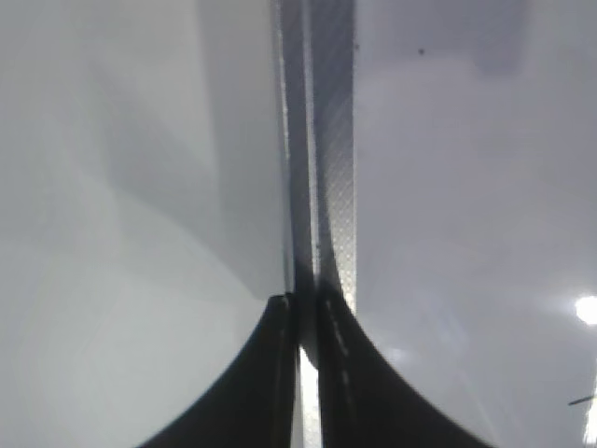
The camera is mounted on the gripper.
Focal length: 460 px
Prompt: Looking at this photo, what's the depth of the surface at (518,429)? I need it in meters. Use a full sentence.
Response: The surface at (518,429) appears at a camera distance of 0.213 m.

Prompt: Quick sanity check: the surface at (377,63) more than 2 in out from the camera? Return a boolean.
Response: true

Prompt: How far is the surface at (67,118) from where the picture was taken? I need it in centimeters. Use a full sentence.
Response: From where the picture was taken, the surface at (67,118) is about 13.8 cm away.

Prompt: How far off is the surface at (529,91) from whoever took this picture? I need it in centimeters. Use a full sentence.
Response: Seen from the camera, the surface at (529,91) lies at a depth of 14.8 cm.

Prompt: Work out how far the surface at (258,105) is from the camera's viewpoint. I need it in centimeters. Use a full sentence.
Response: The surface at (258,105) sits 14.3 cm from the camera.

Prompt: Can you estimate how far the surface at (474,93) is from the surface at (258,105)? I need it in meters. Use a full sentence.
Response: Between the surface at (258,105) and the surface at (474,93), the distance is 0.068 m.

